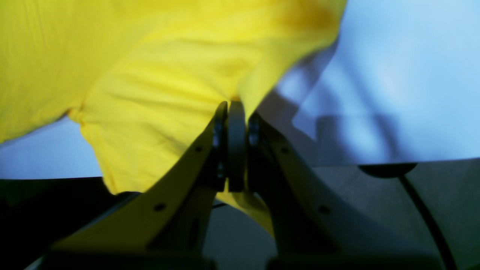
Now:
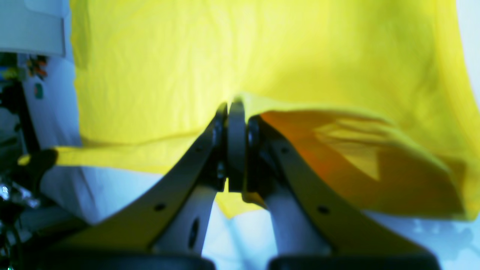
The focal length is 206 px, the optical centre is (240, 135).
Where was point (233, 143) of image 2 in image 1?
moved
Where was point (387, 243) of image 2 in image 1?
on the gripper
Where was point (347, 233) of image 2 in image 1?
on the gripper
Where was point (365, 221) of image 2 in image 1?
on the gripper
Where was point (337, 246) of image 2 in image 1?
on the gripper
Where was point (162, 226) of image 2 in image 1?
on the gripper
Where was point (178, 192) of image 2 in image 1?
on the gripper
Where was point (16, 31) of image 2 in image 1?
out of view
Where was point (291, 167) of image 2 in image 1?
on the gripper
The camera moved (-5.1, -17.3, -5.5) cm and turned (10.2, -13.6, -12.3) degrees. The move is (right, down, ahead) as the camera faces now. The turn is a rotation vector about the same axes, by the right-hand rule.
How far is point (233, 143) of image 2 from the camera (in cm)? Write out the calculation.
In image 1: it moved, so can't triangulate
Estimated depth ~ 9.3 cm
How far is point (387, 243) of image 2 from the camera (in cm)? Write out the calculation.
In image 1: it moves with the camera, so can't triangulate
Estimated depth ~ 4.6 cm
